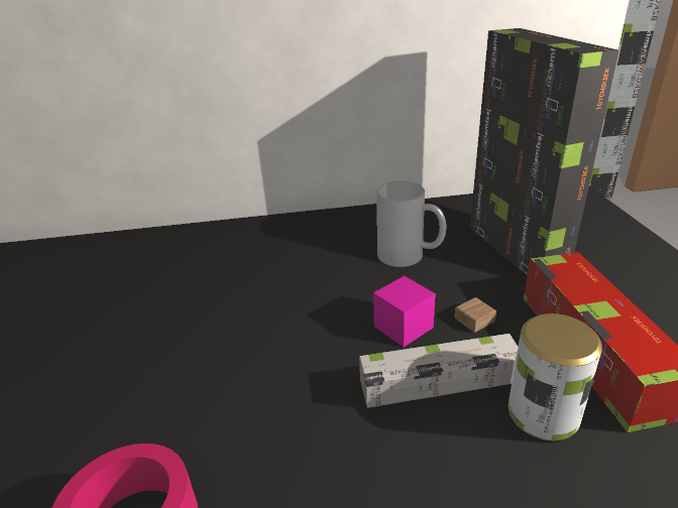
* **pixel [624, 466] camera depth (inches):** 18.7
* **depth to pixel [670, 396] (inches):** 19.1
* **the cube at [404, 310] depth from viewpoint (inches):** 24.0
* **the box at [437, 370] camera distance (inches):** 21.5
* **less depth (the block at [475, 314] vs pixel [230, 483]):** pixel [230, 483]
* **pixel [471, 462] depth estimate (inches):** 19.3
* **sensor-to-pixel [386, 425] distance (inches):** 21.1
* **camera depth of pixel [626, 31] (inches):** 77.0
